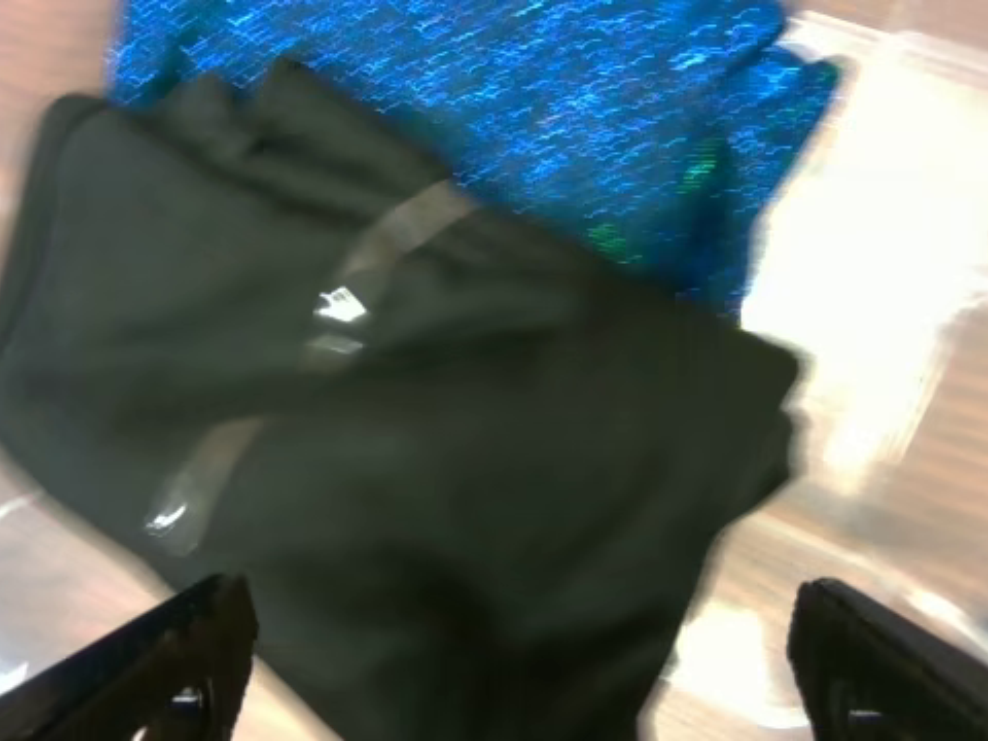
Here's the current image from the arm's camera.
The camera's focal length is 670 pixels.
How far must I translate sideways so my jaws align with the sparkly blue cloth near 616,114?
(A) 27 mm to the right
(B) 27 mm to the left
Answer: (A) 27 mm to the right
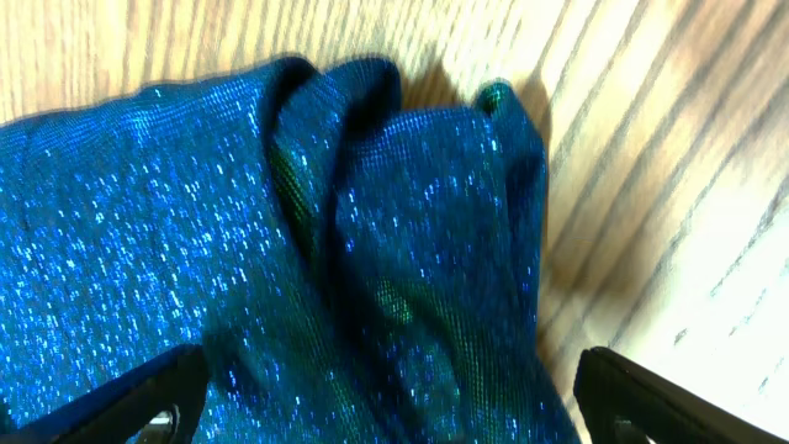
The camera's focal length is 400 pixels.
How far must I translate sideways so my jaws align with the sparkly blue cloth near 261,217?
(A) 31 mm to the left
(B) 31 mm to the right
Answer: (A) 31 mm to the left
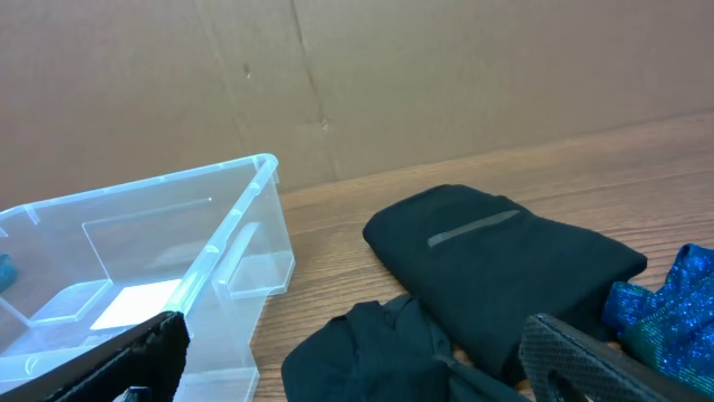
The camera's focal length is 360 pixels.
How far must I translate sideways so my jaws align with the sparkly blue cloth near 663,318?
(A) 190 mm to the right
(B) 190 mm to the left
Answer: (A) 190 mm to the right
